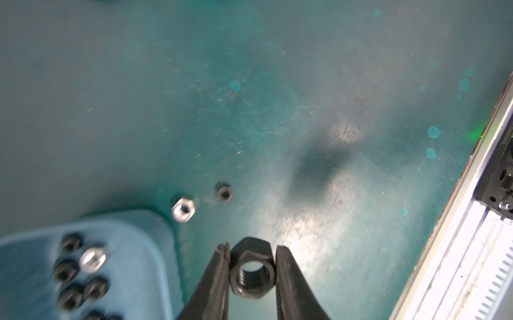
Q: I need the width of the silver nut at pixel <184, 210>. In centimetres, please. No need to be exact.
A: about 3 centimetres
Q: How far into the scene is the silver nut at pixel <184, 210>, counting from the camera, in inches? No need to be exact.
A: about 9 inches
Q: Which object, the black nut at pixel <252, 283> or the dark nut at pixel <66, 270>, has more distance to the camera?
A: the dark nut
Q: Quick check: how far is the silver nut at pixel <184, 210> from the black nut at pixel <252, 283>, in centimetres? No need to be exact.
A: about 15 centimetres
